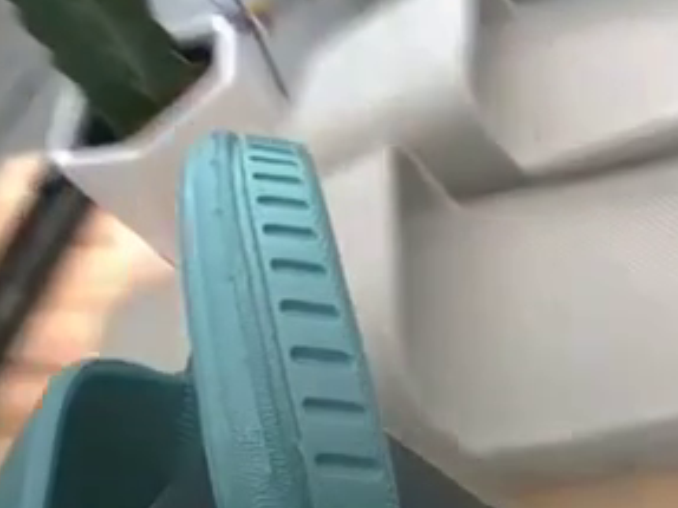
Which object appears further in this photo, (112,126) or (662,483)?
(112,126)

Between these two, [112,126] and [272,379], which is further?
[112,126]

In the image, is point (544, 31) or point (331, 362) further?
point (544, 31)

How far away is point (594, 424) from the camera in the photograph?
19.8cm

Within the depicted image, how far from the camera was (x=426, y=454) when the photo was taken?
196 mm

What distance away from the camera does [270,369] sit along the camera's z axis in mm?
76

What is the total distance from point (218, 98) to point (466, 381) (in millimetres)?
298

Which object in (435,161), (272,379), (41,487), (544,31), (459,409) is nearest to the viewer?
(272,379)

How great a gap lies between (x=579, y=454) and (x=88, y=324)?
0.451 meters

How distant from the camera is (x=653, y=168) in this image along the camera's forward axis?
0.812ft

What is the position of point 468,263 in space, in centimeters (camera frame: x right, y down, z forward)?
(3.8, 0.3, 23.9)

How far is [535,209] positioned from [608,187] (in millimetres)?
22

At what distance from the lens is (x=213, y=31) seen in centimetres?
50.6

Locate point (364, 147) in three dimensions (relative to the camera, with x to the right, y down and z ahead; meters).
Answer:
(0.008, -0.036, 0.270)

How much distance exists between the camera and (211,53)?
50.9 centimetres

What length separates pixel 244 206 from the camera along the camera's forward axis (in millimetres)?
91

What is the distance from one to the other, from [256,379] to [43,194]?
0.699 meters

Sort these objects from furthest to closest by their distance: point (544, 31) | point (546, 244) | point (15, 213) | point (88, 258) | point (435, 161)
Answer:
point (15, 213) → point (88, 258) → point (544, 31) → point (435, 161) → point (546, 244)

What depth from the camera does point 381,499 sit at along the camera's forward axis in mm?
74

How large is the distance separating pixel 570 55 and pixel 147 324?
1.186ft

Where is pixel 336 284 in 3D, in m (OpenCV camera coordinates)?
(-0.001, 0.003, 0.085)

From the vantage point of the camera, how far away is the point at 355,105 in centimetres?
27.5

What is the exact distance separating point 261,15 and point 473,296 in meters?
2.667
